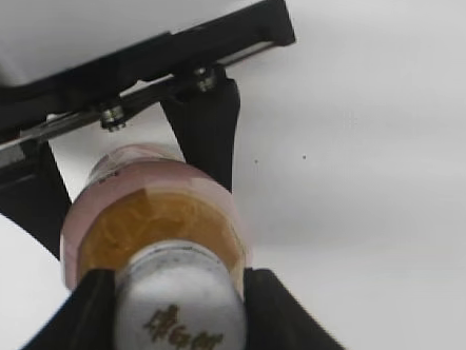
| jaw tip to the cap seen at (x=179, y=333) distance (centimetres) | 2.2 |
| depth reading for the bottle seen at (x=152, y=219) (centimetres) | 13.2 |
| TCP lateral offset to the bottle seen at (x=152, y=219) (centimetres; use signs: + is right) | -0.7 |
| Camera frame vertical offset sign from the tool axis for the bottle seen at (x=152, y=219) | up |
